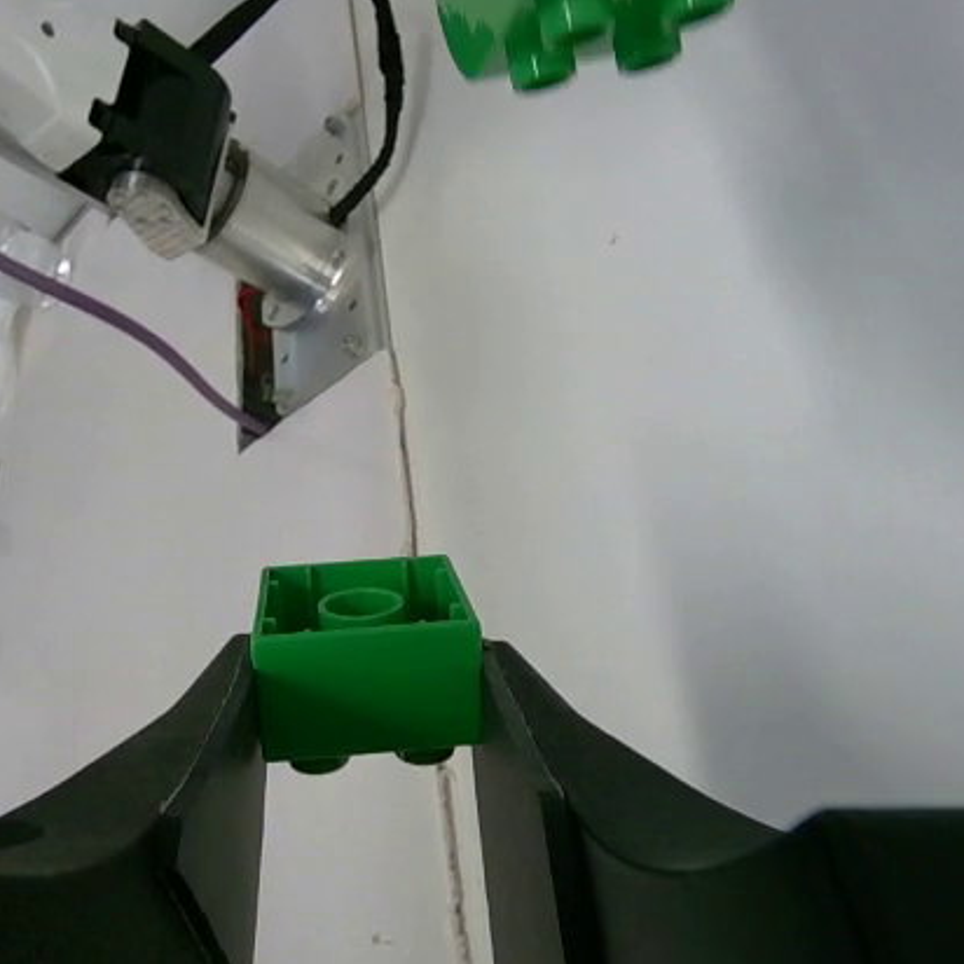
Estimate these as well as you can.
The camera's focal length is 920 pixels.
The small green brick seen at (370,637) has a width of three centimetres.
